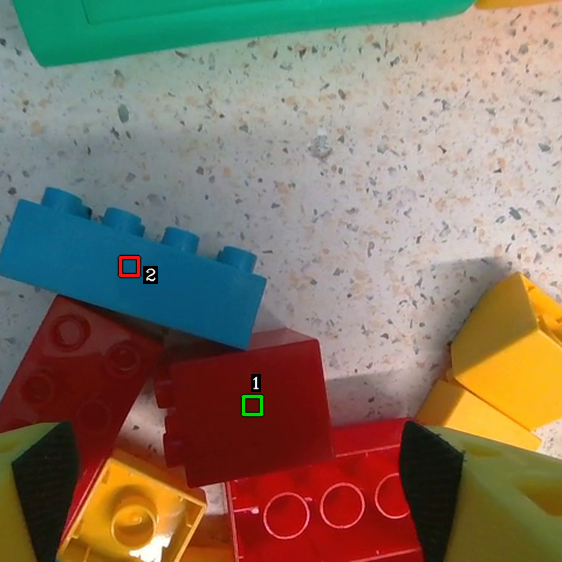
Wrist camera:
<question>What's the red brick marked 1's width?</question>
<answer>3.2cm</answer>
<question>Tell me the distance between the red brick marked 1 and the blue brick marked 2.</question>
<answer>4.6cm</answer>
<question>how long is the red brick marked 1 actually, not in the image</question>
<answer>4.6cm</answer>
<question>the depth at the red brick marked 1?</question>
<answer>11.4cm</answer>
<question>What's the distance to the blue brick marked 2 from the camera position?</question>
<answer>11.1cm</answer>
